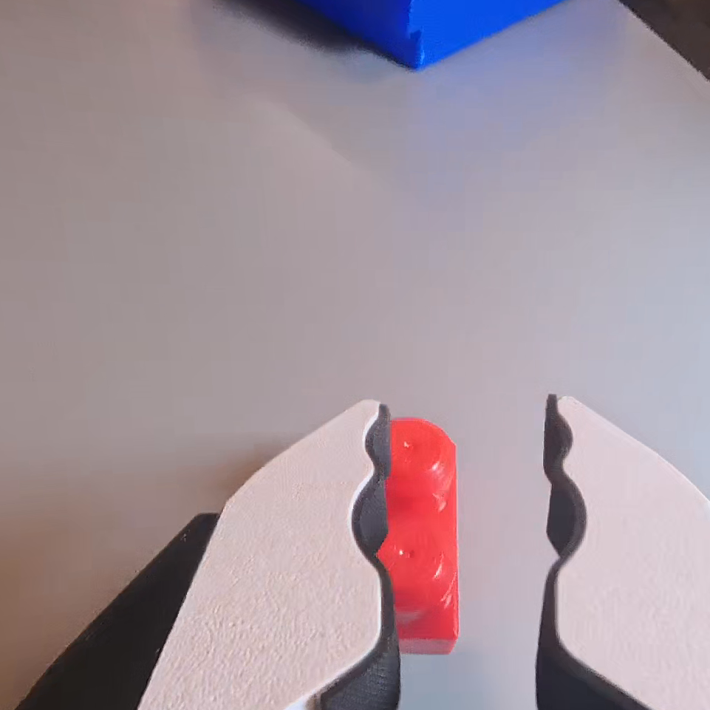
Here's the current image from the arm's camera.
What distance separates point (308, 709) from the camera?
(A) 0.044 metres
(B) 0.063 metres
(B)
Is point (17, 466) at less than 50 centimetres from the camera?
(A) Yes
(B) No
(A)
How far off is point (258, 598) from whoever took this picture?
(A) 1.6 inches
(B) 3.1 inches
(B)
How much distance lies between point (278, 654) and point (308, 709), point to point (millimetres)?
9 millimetres
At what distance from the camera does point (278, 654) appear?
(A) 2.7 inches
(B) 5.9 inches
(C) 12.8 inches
(A)
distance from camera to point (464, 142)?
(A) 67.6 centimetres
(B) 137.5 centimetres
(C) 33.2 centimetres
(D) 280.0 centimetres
(C)
